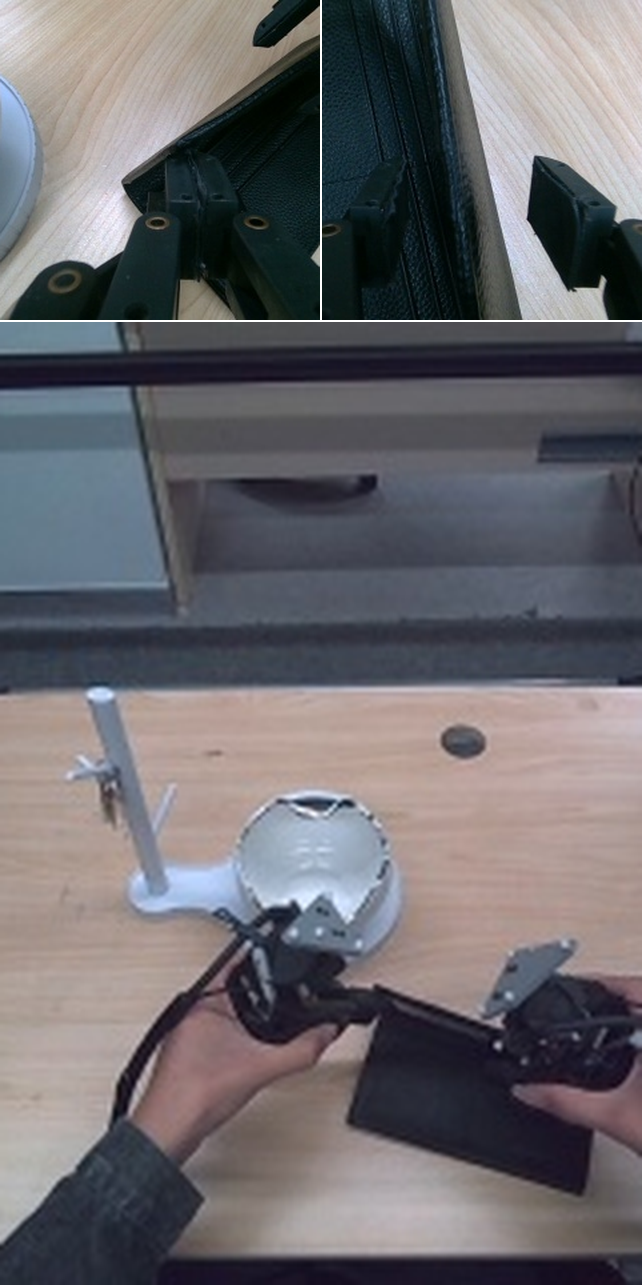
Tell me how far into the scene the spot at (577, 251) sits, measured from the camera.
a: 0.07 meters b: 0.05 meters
a
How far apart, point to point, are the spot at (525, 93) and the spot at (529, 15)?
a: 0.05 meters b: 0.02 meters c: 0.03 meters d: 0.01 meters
a
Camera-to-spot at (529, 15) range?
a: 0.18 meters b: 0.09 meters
a
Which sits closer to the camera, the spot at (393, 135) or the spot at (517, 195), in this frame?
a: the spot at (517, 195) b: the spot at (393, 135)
b
